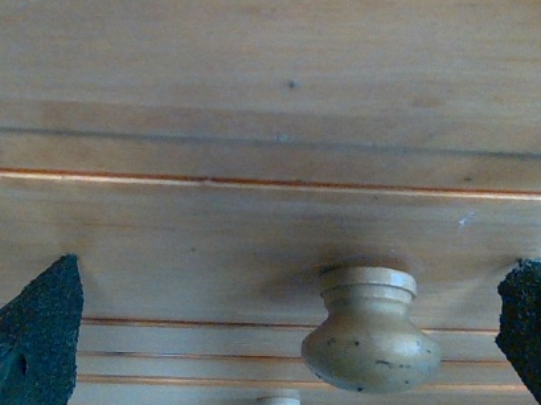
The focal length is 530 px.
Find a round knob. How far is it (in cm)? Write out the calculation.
Position in the image: (367, 348)
Opposite edges: (371, 268), (371, 392)
Size in the image = 392 − 268 = 124 px
Actual size ≈ 2.2 cm
Depth = focal length × actual size / size in the image = 530 × 2.2 / 124 = 9.4 cm
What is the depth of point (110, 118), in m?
0.065
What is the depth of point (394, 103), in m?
0.062
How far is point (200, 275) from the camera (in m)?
0.105
